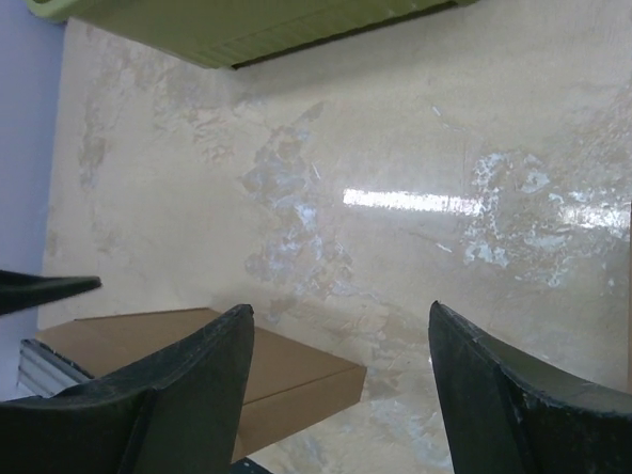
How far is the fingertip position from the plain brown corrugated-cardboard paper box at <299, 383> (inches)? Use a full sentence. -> Measured at the fingertips, my distance to the plain brown corrugated-cardboard paper box at <299, 383> is 5.4 in.
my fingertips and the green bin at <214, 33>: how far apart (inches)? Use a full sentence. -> The distance from the fingertips to the green bin at <214, 33> is 11.2 in.
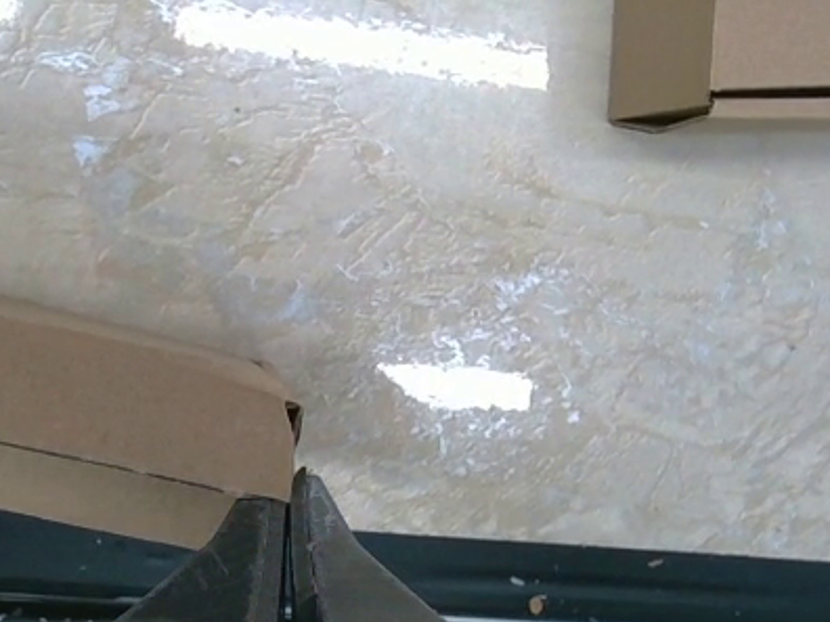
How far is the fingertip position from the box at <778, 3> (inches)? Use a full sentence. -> Measured at the fingertips, my distance to the box at <778, 3> is 6.8 in.
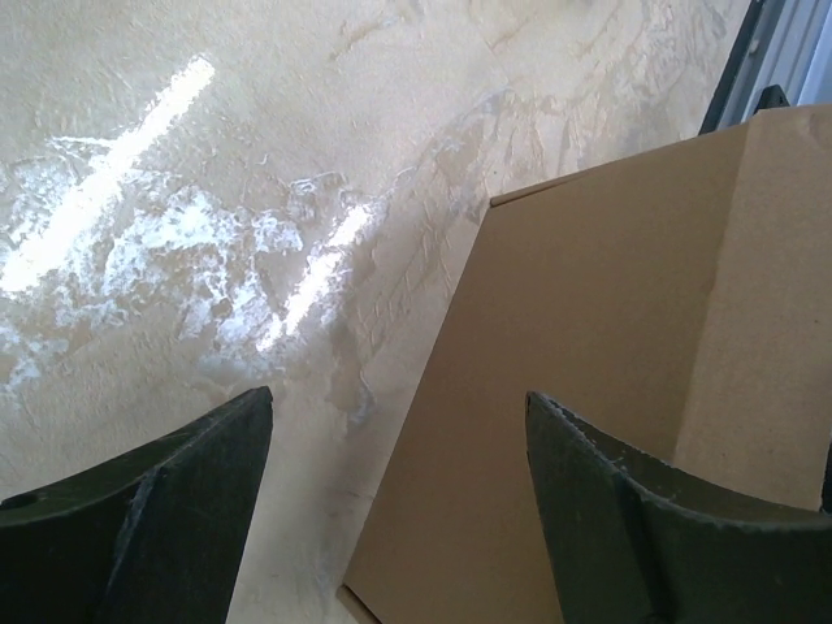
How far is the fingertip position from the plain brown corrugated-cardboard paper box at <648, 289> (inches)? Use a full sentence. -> Measured at the fingertips, my distance to the plain brown corrugated-cardboard paper box at <648, 289> is 3.5 in.
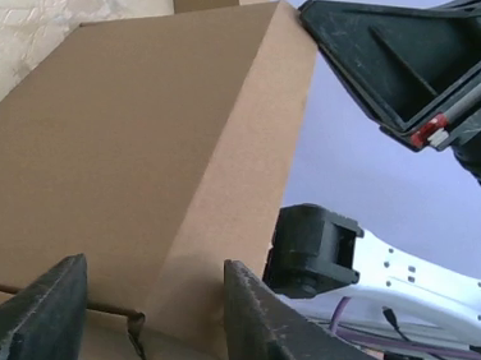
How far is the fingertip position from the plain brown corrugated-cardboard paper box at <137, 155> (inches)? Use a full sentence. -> Measured at the fingertips, my distance to the plain brown corrugated-cardboard paper box at <137, 155> is 2.2 in.
